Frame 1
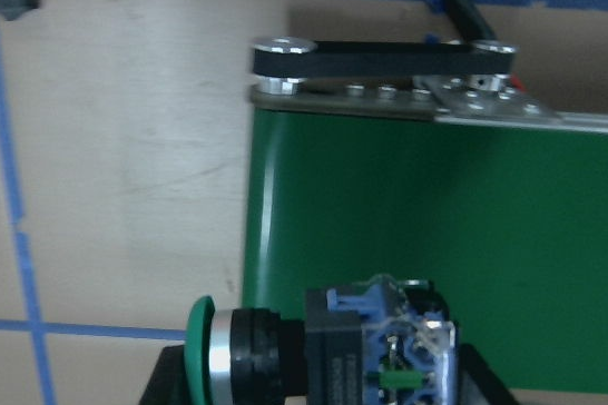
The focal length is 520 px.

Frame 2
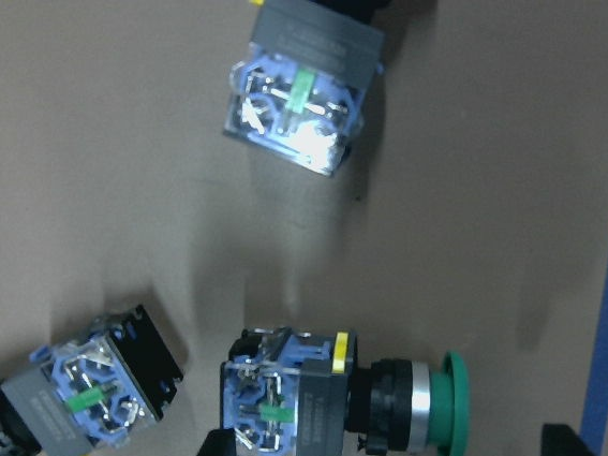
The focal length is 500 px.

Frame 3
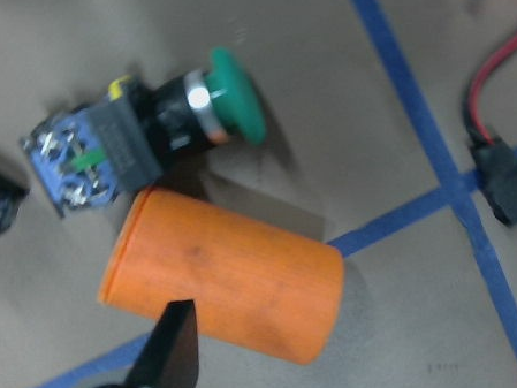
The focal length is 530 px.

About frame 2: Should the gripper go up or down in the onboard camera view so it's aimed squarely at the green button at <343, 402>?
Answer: Up.
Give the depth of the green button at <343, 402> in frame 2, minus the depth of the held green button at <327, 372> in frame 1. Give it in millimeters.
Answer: 26 millimeters.
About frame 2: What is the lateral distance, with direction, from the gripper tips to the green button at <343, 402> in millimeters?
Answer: Left by 13 millimeters.
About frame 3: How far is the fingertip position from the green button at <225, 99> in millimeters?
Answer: Around 83 millimeters.
